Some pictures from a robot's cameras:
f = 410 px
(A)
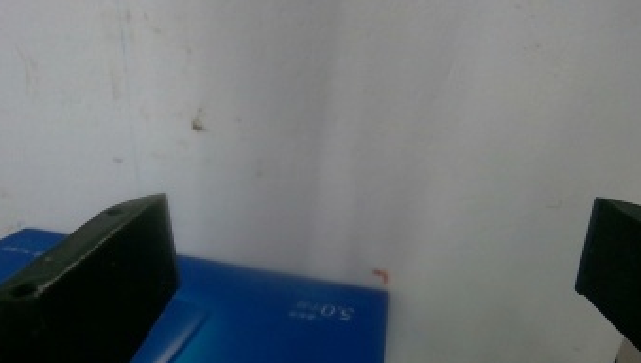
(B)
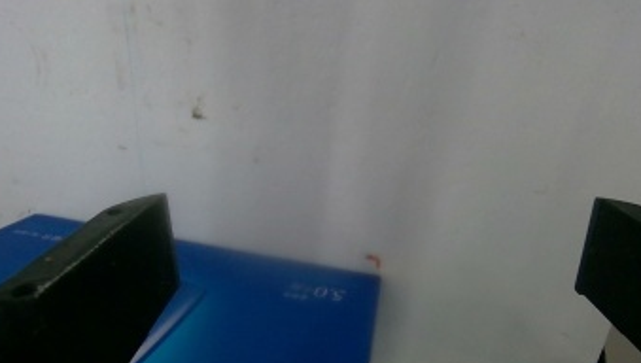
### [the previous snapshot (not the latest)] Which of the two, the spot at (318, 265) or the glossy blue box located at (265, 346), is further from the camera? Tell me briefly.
The spot at (318, 265) is further.

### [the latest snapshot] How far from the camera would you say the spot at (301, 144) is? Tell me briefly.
I'd say 23.5 cm.

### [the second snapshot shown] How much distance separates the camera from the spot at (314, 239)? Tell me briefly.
I'd estimate 25.4 cm.

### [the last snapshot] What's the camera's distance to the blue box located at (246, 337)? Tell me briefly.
Approximately 19.7 cm.

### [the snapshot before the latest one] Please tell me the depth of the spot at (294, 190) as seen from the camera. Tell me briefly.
It's about 23.4 cm away.

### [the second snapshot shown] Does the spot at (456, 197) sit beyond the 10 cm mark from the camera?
yes

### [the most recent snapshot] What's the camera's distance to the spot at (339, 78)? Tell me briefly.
Roughly 21.9 cm.

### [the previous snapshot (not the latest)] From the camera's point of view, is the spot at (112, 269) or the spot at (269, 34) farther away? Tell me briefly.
I think the spot at (269, 34).

